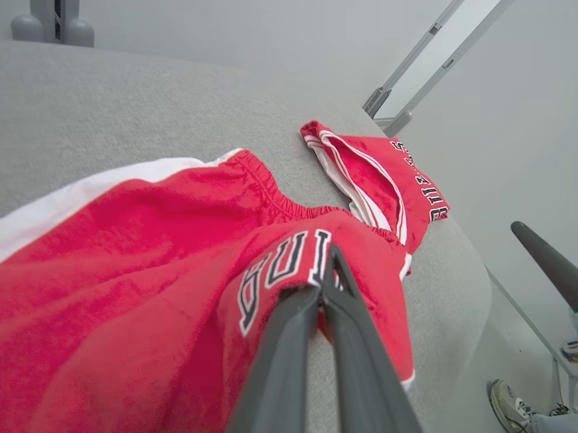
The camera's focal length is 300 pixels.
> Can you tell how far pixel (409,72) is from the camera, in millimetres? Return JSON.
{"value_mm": 1118}
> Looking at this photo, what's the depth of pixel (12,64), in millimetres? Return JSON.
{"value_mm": 269}
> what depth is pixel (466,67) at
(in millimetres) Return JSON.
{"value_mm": 939}
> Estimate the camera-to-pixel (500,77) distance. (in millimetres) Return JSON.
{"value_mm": 862}
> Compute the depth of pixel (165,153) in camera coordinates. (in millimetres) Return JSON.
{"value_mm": 274}
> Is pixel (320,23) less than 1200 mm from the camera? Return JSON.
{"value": true}
